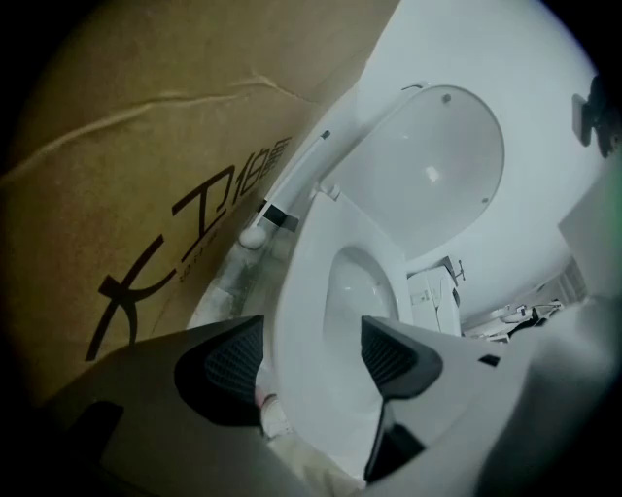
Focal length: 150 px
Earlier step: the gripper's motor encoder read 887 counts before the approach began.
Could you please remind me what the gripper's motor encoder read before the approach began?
The gripper's motor encoder read 887 counts.
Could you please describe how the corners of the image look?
The corners are dark, as if seen through a round wide-angle lens.
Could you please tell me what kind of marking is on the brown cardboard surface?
Large black printed characters
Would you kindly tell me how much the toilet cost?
Sorry, the photo can't show its price.
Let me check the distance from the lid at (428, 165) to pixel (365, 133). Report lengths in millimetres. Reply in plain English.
Roughly 142 mm in a straight line.
